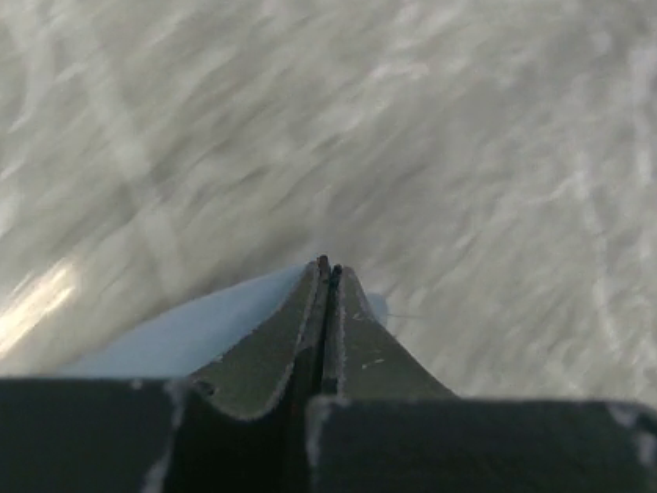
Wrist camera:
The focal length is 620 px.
- Note to self: check how much farther the point at (x=577, y=215) is from the camera than the point at (x=41, y=33). Roughly is fine. Reply in plain English.
- In this image, the point at (x=577, y=215) is behind the point at (x=41, y=33) by roughly 0.06 metres.
- distance the point at (x=171, y=361) and the point at (x=187, y=231)
Roughly is fine. Reply in plain English.
- The 3D distance between the point at (x=171, y=361) and the point at (x=187, y=231) comes to 0.06 metres.
- Camera-to-point at (x=240, y=259) range? Roughly is fine. Reply in plain English.
- In this image, the depth of the point at (x=240, y=259) is roughly 0.31 metres.
- Does the point at (x=187, y=231) lie farther from the camera than the point at (x=653, y=83)? Write 1 for yes and 0 for no.
- 0
- How far away from the viewer does the point at (x=314, y=313) sit? Roughly is fine. Reply in plain English.
- The range from the camera to the point at (x=314, y=313) is 0.11 metres.
- I'd like the distance from the camera to the point at (x=171, y=361). Roughly is fine. Reply in plain English.
- The depth of the point at (x=171, y=361) is 0.30 metres.
- Between the point at (x=240, y=259) and the point at (x=577, y=215), how far is it? Roughly is fine. Reply in plain English.
- A straight line from the point at (x=577, y=215) to the point at (x=240, y=259) would be 0.19 metres long.
